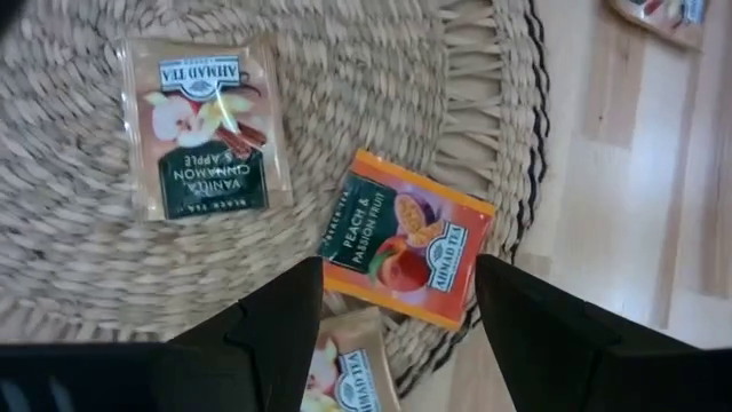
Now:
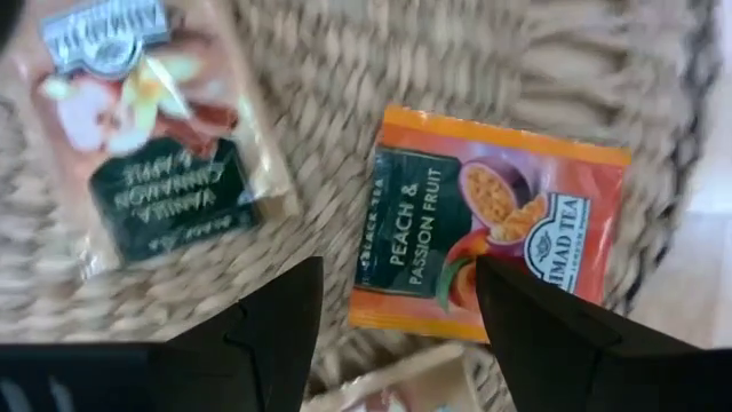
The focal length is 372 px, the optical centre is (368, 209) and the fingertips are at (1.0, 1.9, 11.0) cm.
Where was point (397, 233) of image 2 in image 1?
[351, 227]
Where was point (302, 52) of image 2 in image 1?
[311, 110]
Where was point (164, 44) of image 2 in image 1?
[232, 88]
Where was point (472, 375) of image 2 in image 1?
[383, 334]
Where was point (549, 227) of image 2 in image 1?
[442, 241]
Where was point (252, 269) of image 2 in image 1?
[250, 238]
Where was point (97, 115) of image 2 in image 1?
[178, 119]
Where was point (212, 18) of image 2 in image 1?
[266, 82]
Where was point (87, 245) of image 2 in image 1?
[145, 200]
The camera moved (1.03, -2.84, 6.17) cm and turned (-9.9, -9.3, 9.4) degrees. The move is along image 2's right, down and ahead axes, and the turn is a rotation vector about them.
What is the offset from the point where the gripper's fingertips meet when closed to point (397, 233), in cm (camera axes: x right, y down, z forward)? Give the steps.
Match in image 1: (351, 227)
Lens distortion: small
Corrected for the turn = (351, 227) rotated by (9.9, 9.3, -9.4) degrees = (409, 160)
Shift in y = 160 - 233 = -73 px
Pixels from centre = 160 - 209 = -49 px
Depth = (focal length * move down - pixels from centre * move ahead) / shift = (372 * (-2.84) - (-49) * 6.17) / (-73) = (-1056.48 - (-302.33)) / (-73) = -754.15 / (-73) = 10.3 cm
Right of the camera = (x - centre x) * depth / focal length = (397 - 368) * 10.3 / 372 = 0.8 cm
Down from the camera = (y - centre y) * depth / focal length = (233 - 209) * 10.3 / 372 = 0.7 cm
From the fingertips = (right, down, depth) - fingertips = (0.8, 0.7, 10.3) - (1.0, 1.9, 11.0) = (-0.2, -1.2, -0.7) cm
If I closed now, would that point be between the fingertips? maybe
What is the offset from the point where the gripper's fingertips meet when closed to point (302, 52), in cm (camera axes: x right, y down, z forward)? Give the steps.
Match in image 1: (311, 110)
Lens distortion: small
Corrected for the turn = (311, 110) rotated by (9.9, 9.3, -9.4) degrees = (349, 46)
Shift in x = 349 - 302 = 47 px
Pixels from centre = 349 - 368 = -19 px
Depth = (focal length * move right - pixels from centre * move ahead) / shift = (372 * 1.03 - (-19) * 6.17) / 47 = (383.16 - (-117.23)) / 47 = 500.39 / 47 = 10.6 cm
Right of the camera = (x - centre x) * depth / focal length = (302 - 368) * 10.6 / 372 = -1.9 cm
Down from the camera = (y - centre y) * depth / focal length = (52 - 209) * 10.6 / 372 = -4.5 cm
From the fingertips = (right, down, depth) - fingertips = (-1.9, -4.5, 10.6) - (1.0, 1.9, 11.0) = (-2.9, -6.4, -0.4) cm
If I closed now, would that point be between the fingertips? no
